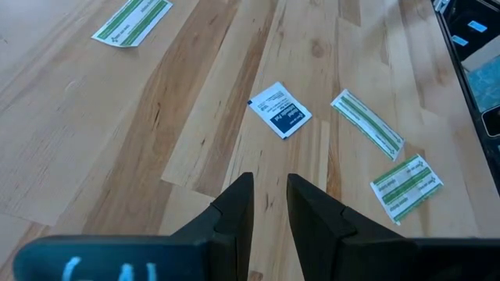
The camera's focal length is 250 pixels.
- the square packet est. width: 5 cm
